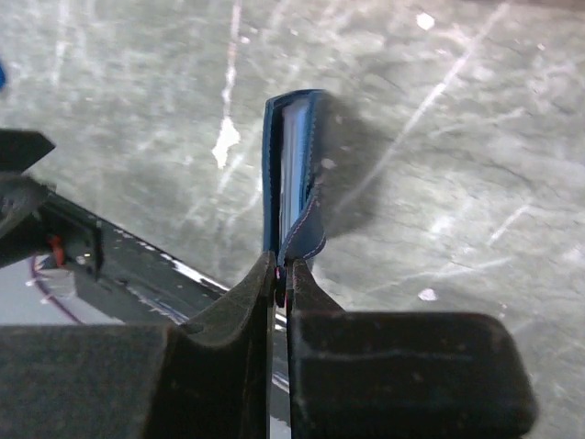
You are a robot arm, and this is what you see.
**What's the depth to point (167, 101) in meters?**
0.280 metres from the camera.

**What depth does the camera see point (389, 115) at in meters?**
Around 0.206 metres.

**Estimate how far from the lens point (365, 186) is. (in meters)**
Looks like 0.228 metres.

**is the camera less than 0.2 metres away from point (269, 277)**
Yes.

